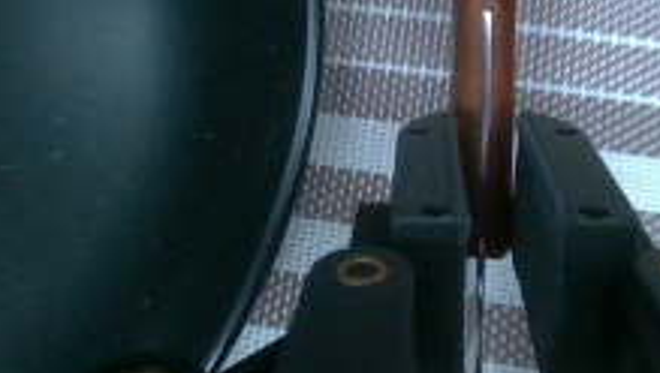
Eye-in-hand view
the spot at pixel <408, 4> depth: 14.1cm.
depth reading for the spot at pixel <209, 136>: 13.0cm.
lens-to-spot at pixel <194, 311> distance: 11.8cm.
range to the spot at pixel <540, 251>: 8.3cm.
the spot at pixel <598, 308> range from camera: 7.5cm.
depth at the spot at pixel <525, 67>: 13.4cm.
